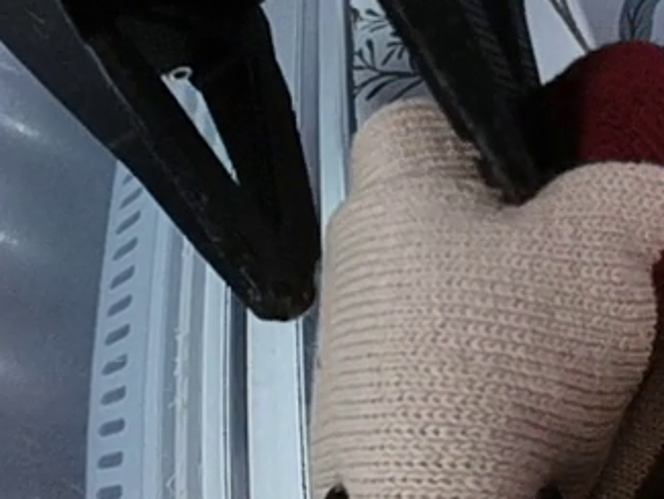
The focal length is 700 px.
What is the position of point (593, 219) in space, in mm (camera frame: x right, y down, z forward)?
(33, -3, 84)

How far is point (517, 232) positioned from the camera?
8.6 centimetres

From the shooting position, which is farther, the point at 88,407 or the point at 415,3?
the point at 88,407

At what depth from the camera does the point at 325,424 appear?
91 millimetres

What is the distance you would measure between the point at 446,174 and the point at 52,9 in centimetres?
7.1

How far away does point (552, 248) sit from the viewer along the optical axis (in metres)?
0.084

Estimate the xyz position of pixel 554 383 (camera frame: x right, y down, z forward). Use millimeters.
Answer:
(26, 17, 80)

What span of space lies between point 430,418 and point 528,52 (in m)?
0.062

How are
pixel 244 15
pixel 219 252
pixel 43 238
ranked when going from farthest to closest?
pixel 43 238 > pixel 244 15 > pixel 219 252

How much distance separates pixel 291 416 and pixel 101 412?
0.321 ft

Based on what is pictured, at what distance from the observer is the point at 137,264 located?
0.243 m

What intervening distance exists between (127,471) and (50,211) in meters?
0.168

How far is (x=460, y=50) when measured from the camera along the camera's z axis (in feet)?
0.278

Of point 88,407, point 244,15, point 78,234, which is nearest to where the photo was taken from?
point 244,15

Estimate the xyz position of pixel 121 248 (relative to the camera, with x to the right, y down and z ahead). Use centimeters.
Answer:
(-7.9, 0.1, 25.6)

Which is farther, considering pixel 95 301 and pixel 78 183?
pixel 78 183

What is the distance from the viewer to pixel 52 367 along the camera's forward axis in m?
0.274

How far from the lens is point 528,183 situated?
0.090 m

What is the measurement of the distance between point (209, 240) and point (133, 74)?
1.20 inches

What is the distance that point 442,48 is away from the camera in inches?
3.36

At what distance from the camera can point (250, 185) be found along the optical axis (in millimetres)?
134

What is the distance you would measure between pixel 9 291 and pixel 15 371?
0.057 metres

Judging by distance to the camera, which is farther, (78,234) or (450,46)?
(78,234)
